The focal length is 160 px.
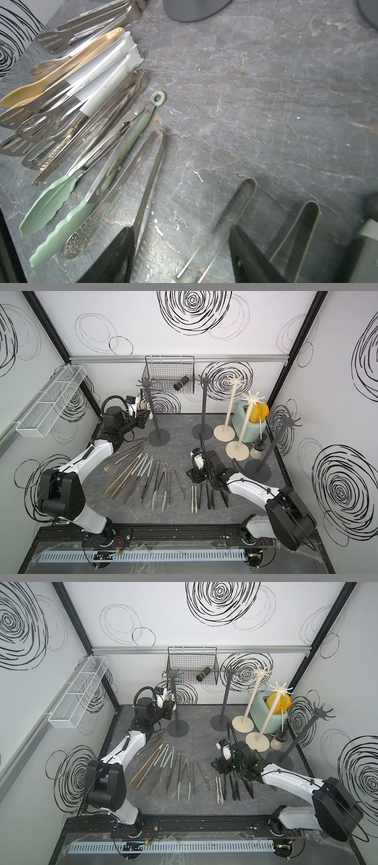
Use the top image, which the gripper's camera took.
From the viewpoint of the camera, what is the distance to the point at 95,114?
24.7 cm

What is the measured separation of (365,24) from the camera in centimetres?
19.2

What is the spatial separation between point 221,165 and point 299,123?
9.2 cm

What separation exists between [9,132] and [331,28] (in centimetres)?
57.5

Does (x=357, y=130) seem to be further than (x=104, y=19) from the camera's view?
No

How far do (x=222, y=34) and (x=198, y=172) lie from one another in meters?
0.194

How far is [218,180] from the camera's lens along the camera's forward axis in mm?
184

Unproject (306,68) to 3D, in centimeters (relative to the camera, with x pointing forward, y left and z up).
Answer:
(19.5, -13.6, 7.9)

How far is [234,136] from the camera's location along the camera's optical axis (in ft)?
0.635

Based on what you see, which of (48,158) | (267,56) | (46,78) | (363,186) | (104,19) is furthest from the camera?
(104,19)

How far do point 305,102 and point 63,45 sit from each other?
0.471 m

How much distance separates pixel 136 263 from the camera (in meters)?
0.180

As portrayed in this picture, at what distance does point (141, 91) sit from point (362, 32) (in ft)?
0.911

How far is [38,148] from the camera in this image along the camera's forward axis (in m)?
0.229

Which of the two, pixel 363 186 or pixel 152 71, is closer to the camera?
pixel 363 186

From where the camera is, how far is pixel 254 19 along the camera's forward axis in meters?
0.235

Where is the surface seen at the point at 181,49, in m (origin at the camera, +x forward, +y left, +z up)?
(0.258, 0.013, 0.136)

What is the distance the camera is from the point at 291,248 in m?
0.149

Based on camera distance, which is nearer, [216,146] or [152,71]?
[216,146]

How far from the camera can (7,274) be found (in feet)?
0.726

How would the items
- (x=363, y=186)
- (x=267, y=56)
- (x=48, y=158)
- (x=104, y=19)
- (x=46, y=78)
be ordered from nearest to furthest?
(x=363, y=186), (x=267, y=56), (x=48, y=158), (x=46, y=78), (x=104, y=19)

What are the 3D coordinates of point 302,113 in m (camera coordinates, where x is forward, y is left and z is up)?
(0.182, -0.122, 0.029)

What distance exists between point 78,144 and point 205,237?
0.759 ft
